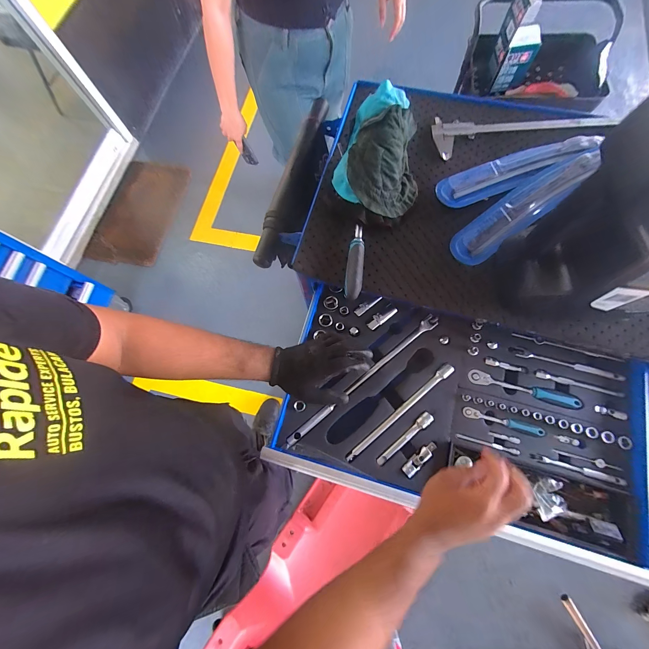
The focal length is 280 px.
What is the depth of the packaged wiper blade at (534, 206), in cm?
49.7
